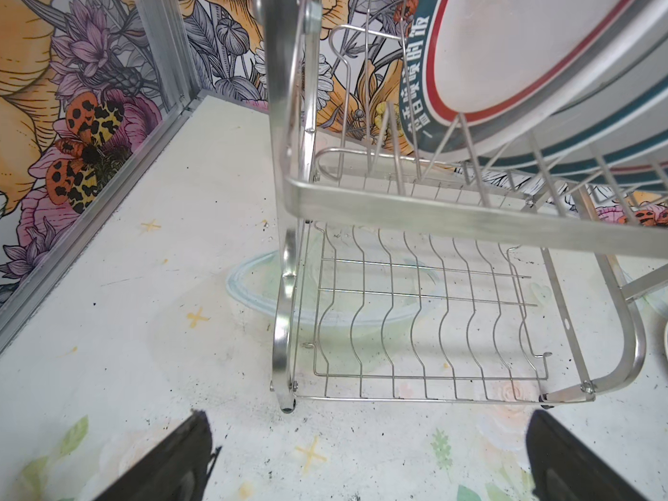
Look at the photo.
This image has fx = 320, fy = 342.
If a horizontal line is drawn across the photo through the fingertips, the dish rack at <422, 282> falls above it.
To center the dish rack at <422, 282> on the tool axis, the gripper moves 0.075 metres right and 0.149 metres down.
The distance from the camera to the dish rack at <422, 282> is 0.445 metres.
